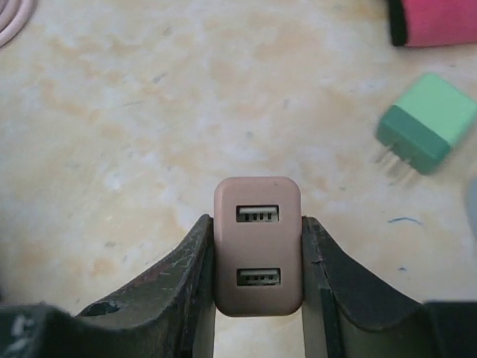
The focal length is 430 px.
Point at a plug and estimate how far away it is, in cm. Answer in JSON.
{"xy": [257, 200], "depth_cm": 12.4}
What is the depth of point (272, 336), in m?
0.23
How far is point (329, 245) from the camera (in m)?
0.11
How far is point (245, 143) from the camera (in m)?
0.28
